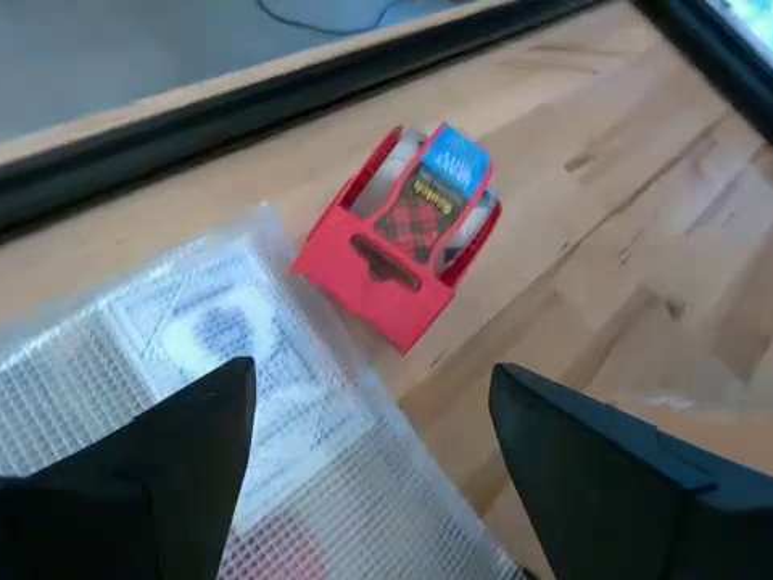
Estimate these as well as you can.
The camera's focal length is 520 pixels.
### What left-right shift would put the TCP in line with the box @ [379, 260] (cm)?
1.4 centimeters to the right

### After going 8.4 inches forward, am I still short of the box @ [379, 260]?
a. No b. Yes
a

